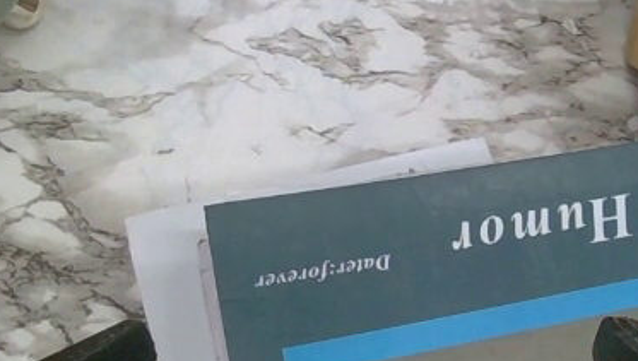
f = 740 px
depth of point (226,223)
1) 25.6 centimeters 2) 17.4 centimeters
1
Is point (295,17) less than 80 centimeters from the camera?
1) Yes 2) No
1
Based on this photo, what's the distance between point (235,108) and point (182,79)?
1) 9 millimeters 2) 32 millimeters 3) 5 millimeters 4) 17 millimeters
2
